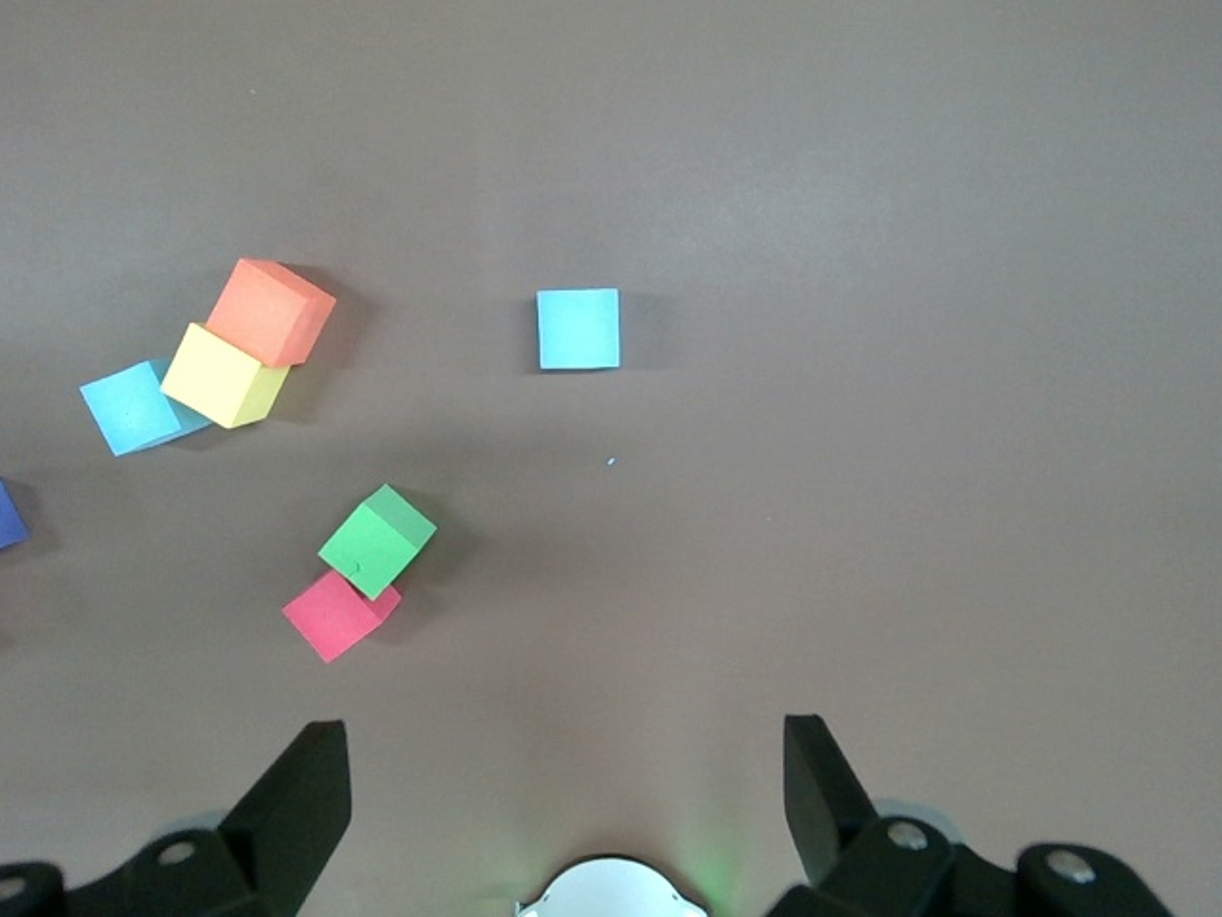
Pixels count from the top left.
Q1. On a centred gripper, which side is a bumper pad against the yellow block at (218, 381) least needed, right or left?
A1. right

Q2. To close the gap between the light blue block at (579, 319) and the yellow block at (218, 381) by moving only the light blue block at (579, 319), which way should the arm slide it in the image, right or left?
A2. left

